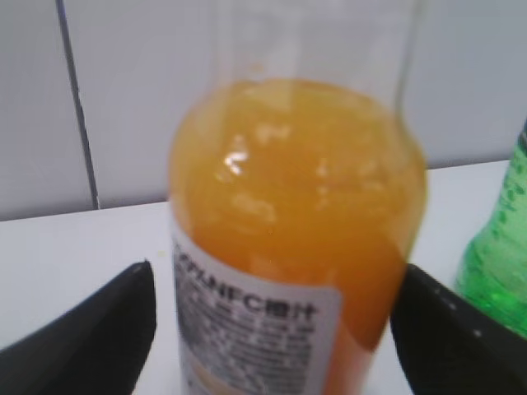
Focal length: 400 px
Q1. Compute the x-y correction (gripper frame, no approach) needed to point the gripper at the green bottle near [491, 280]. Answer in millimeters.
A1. It's 97 mm right and 30 mm down.

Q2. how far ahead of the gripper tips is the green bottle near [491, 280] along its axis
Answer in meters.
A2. Approximately 0.054 m.

